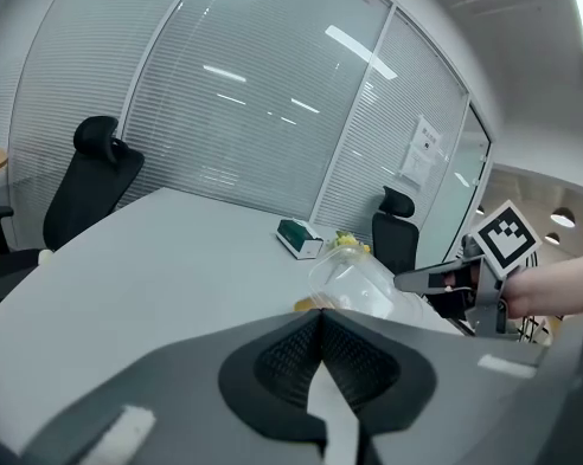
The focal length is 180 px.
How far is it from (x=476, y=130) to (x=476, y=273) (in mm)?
2418

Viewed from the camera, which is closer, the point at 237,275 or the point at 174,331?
the point at 174,331

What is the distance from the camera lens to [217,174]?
0.831 m

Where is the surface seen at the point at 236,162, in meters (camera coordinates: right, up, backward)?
(-0.274, 0.334, -0.829)

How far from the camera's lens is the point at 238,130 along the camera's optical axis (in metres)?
0.769

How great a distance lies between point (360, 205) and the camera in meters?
1.104

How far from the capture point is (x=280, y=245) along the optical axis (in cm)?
61.3

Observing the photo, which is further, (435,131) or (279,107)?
(435,131)

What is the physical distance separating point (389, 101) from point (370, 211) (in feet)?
2.462

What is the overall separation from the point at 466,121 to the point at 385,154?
1.254 meters

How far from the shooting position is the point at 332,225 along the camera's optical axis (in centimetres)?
110.8

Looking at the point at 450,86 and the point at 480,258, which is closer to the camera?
the point at 480,258

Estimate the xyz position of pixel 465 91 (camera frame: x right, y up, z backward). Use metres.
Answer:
(1.576, 1.342, -0.897)

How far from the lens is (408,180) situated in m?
1.123

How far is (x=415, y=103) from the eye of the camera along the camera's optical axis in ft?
2.887

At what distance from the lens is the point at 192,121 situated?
701 millimetres

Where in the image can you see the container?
(356, 279)

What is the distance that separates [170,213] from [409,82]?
1.540 metres
